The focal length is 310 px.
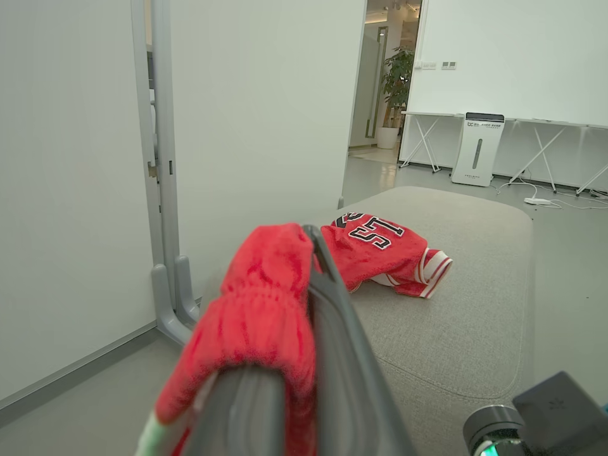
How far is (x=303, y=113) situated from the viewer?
107.8 cm

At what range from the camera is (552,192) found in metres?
2.756

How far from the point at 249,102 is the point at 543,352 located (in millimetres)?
1080

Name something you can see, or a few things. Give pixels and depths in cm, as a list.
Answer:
- jersey (379, 246): 47.7 cm
- seat (455, 329): 42.9 cm

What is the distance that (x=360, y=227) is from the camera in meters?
0.507

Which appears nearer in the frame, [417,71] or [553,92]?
[553,92]

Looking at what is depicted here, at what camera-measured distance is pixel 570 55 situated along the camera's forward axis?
248.2 centimetres

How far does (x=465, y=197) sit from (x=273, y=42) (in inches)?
32.15

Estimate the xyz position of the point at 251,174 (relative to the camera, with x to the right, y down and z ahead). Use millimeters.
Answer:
(-158, -163, 940)

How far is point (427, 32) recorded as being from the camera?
3134mm

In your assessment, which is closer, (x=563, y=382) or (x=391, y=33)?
(x=563, y=382)

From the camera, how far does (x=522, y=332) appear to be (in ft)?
1.525

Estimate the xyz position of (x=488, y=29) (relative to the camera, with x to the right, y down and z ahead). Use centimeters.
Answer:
(170.0, -182.6, 279.4)

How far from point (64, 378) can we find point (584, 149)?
3679 millimetres

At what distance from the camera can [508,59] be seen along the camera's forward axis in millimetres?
2763

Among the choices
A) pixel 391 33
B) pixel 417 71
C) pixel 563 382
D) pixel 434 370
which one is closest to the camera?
pixel 563 382

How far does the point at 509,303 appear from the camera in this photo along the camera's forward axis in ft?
1.695

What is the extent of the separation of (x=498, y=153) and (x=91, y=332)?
3512 mm
